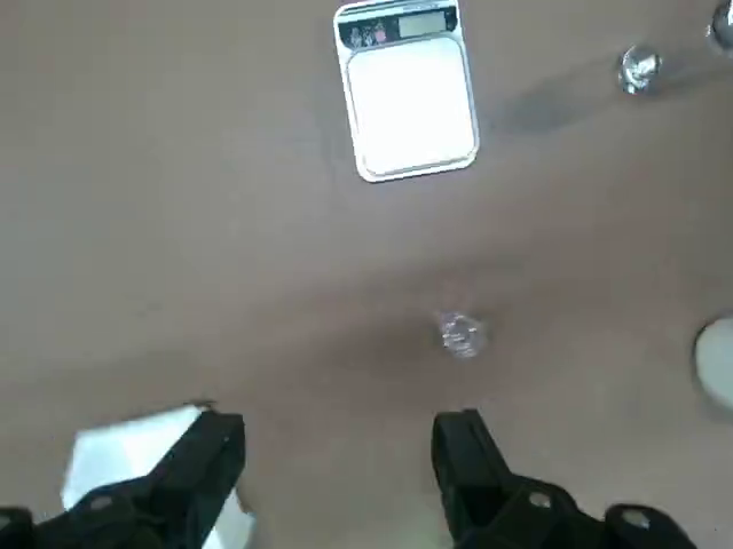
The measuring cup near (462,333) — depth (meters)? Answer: 0.599 m.
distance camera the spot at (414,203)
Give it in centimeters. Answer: 57.2 cm.
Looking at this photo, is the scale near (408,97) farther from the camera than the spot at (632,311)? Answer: Nope.
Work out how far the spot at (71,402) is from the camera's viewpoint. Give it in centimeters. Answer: 59.7 cm.
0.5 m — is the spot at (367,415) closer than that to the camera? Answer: Nope.
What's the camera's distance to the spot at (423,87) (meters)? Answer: 0.520 m.
